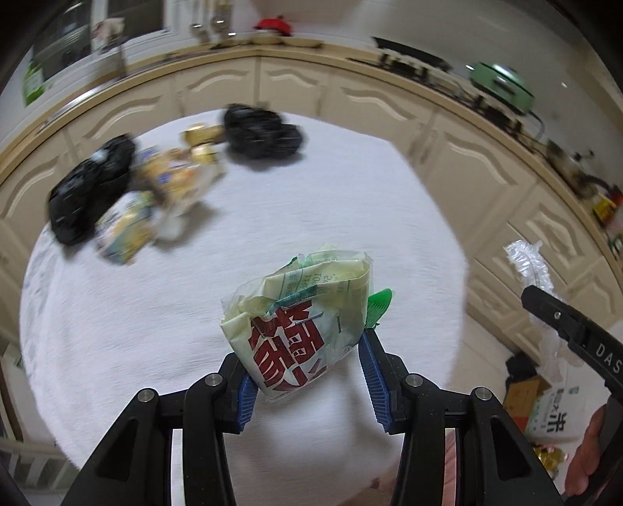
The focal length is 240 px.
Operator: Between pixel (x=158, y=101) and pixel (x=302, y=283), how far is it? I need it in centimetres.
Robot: Approximately 97.8 cm.
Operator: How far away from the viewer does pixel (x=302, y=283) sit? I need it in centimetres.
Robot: Approximately 8.3 cm.
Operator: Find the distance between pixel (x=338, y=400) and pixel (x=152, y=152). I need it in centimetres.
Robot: Approximately 30.8 cm.
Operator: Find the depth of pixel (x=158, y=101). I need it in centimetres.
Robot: Approximately 58.0 cm.
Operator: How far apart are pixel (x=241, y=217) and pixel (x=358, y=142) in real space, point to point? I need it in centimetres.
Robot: Approximately 23.0 cm.
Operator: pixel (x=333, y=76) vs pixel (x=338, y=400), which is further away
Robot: Pixel (x=333, y=76).
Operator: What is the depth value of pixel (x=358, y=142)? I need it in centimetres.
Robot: Approximately 33.6 cm.
